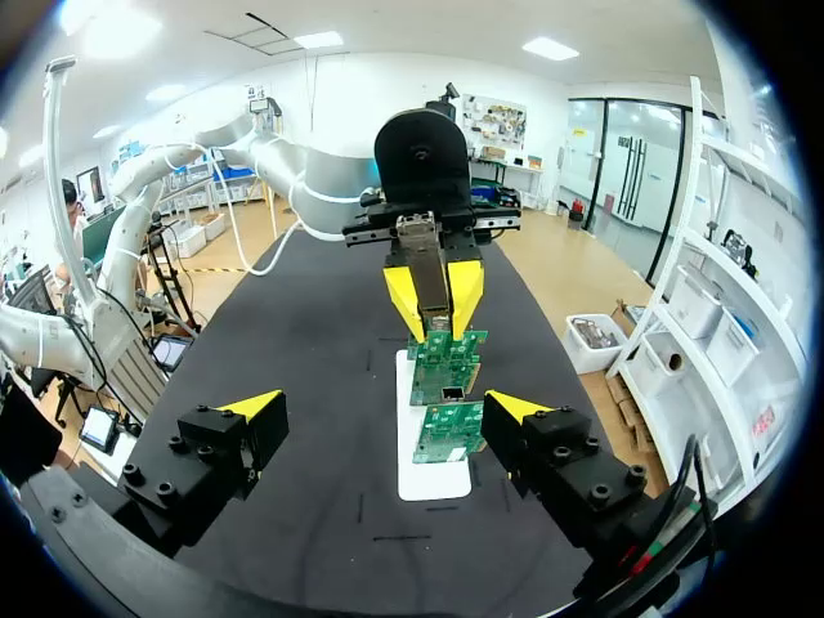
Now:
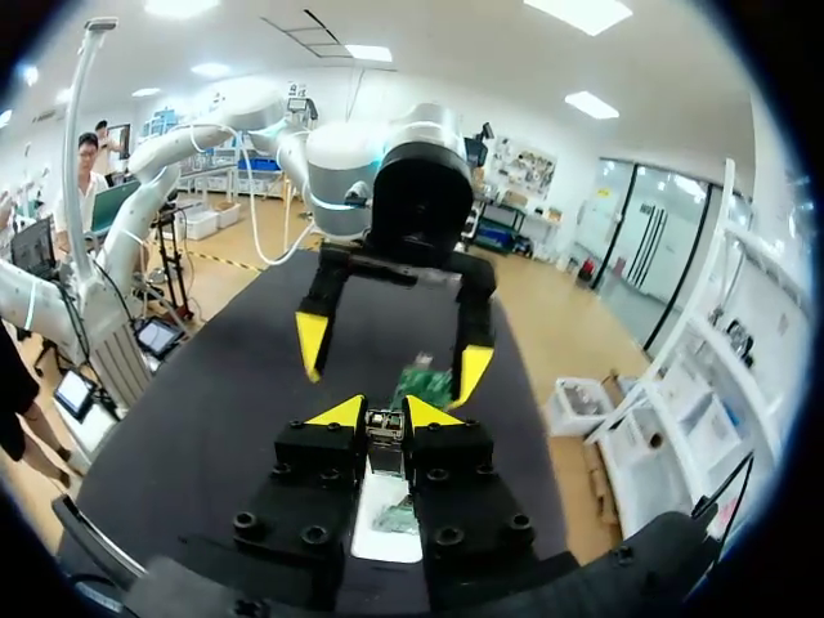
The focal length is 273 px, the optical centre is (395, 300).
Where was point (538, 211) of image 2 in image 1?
[518, 161]
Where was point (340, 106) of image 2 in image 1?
[301, 98]
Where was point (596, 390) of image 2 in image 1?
[607, 323]
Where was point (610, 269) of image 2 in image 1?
[600, 207]
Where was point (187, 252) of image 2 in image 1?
[182, 270]
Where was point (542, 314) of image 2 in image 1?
[541, 259]
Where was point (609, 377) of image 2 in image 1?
[618, 309]
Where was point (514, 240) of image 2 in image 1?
[499, 193]
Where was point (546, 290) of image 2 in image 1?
[540, 236]
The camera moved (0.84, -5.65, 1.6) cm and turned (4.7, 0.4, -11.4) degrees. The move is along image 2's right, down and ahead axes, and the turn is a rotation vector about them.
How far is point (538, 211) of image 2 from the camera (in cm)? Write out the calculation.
In image 1: (518, 161)
Lens distortion: too large to triangulate
Depth by eye ≈ 375.9 cm
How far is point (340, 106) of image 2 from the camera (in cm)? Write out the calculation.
In image 1: (301, 98)
Lens distortion: too large to triangulate
Depth by eye ≈ 323.7 cm
